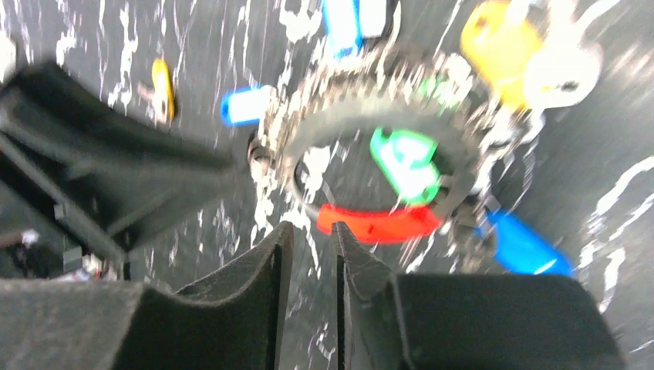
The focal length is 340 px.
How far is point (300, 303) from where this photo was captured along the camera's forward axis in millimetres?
268

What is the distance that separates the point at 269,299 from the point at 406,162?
109 mm

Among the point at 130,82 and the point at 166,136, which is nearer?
the point at 166,136

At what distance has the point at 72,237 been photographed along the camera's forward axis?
0.179 meters

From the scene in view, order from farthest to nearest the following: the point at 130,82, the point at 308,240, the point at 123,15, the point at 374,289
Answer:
the point at 130,82
the point at 123,15
the point at 308,240
the point at 374,289

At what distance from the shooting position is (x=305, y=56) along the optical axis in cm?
20.3

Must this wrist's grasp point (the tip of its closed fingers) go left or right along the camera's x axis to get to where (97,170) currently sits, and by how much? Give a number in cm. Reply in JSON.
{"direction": "left", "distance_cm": 10.9}

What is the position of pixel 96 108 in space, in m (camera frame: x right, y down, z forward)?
(-0.131, -0.045, 0.187)

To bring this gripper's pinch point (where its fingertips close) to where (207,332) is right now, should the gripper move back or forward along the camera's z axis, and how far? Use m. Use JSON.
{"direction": "back", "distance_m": 0.098}

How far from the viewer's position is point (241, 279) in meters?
0.081

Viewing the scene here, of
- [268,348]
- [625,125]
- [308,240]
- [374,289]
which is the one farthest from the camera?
[308,240]

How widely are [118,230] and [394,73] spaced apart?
0.179 m

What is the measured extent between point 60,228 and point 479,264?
0.734 feet

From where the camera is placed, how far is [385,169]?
19.2 centimetres

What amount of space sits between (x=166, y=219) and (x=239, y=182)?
0.071m

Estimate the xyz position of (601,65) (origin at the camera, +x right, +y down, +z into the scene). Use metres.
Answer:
(0.108, -0.048, 0.131)

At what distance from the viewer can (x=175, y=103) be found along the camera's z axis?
0.285 metres

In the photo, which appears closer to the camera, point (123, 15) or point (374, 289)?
point (374, 289)

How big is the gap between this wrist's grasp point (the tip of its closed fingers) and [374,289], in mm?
79

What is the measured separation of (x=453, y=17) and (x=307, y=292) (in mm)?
206

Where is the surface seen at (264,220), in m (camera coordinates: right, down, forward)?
(-0.049, 0.025, 0.264)

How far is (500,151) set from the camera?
15.9cm

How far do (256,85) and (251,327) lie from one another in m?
0.186

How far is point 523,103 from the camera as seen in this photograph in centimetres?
14.8

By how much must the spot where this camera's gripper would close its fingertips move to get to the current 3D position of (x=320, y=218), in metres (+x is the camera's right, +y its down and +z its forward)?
(0.003, 0.003, 0.079)

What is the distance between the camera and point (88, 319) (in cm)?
3.1

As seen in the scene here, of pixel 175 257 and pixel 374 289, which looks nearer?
pixel 374 289
